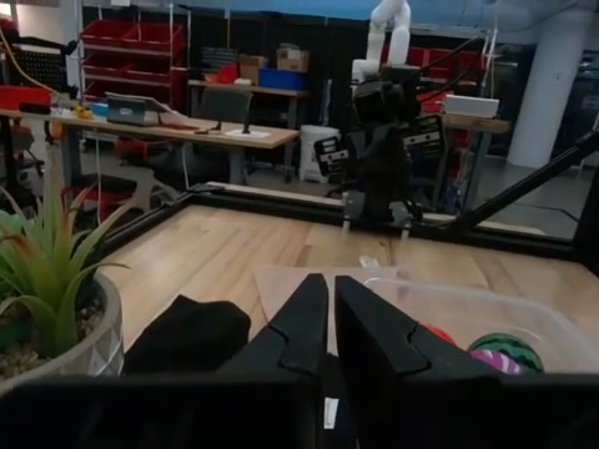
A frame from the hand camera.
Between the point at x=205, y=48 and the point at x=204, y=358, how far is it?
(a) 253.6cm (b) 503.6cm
b
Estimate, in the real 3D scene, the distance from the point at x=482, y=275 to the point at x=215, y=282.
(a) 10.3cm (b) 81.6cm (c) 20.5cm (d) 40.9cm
d
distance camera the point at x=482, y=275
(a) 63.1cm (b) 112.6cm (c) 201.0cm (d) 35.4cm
a
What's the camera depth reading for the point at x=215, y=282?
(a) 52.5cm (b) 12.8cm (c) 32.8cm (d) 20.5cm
a
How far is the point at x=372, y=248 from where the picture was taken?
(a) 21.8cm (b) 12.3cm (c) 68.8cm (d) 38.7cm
c
